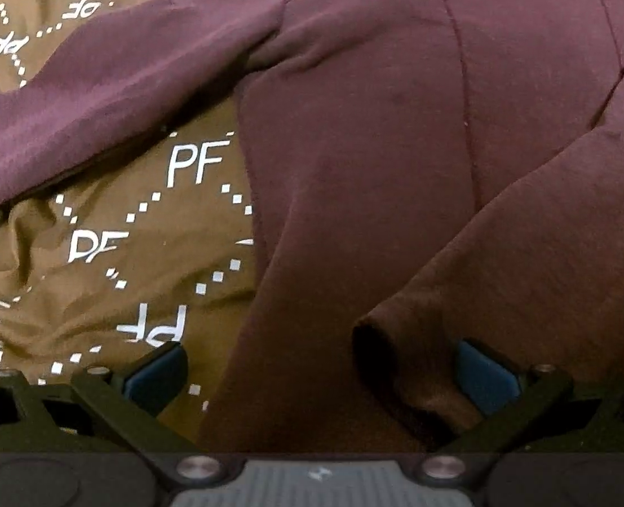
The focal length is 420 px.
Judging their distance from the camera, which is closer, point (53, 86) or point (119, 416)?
point (119, 416)

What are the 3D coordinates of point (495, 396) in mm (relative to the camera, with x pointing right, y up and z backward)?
(52, -41, -107)

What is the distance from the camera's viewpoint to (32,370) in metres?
0.16

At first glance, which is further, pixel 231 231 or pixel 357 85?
pixel 357 85

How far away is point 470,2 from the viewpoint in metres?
0.24

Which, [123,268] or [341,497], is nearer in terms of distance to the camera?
[341,497]

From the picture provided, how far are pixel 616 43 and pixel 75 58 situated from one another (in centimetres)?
38.5

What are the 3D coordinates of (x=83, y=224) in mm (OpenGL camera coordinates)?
(-131, 16, -214)

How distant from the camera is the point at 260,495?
0.174 ft

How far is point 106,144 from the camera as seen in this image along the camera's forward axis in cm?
21.8

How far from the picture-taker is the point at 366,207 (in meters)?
0.19

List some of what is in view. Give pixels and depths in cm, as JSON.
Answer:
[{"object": "shirt", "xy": [430, 134], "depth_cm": 20.6}]

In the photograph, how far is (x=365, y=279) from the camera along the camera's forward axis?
6.89 inches

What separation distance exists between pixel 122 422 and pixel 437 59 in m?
0.24

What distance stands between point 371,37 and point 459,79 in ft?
0.20

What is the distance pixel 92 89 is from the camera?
226 mm

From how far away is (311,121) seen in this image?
0.713 feet

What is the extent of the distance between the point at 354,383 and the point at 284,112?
0.15 meters
